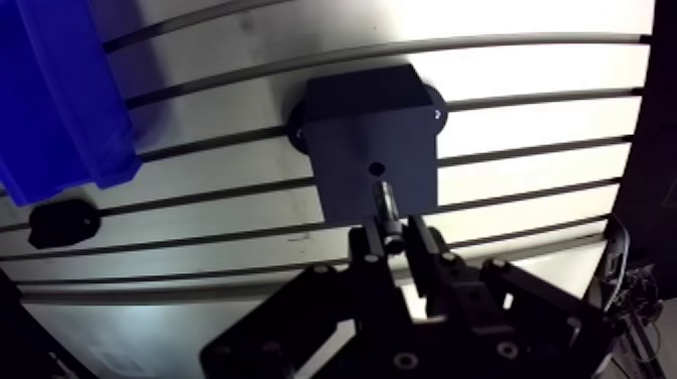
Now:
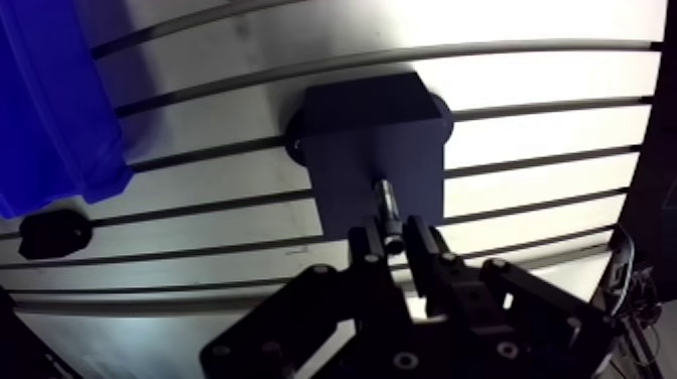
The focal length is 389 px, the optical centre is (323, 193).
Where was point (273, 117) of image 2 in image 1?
[276, 108]
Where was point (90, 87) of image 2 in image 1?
[102, 79]
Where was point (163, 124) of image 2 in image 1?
[171, 115]
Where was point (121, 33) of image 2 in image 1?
[132, 29]
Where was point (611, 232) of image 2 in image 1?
[604, 222]
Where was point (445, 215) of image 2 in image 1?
[439, 203]
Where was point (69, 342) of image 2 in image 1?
[75, 332]
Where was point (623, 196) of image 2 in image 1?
[616, 185]
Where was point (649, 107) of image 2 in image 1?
[639, 98]
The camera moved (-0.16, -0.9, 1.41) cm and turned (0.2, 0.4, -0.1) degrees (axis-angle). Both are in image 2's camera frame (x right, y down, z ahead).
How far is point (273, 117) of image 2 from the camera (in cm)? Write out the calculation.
In image 1: (276, 108)
Lens distortion: small
Without the rotation = (276, 108) rotated by (-0.2, -0.4, 0.1) degrees = (273, 109)
Shift in y = 109 - 117 = -8 px, too small to triangulate
Depth ≈ 26.6 cm
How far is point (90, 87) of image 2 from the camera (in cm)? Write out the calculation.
In image 1: (102, 79)
Lens distortion: too large to triangulate
Depth ≈ 22.6 cm
